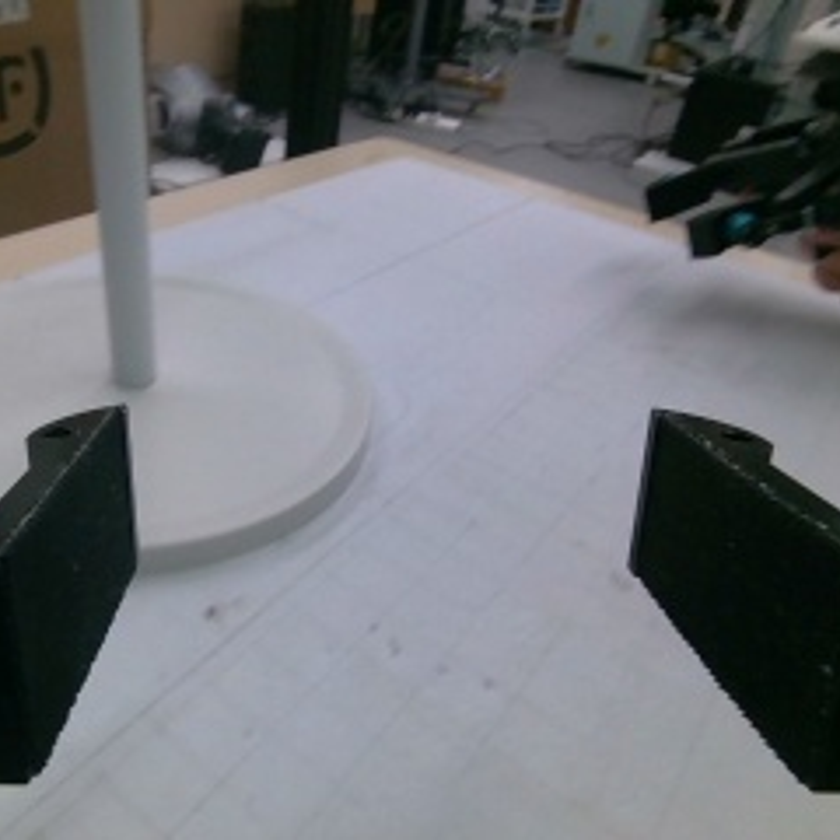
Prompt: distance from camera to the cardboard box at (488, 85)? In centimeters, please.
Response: 370.9 centimeters

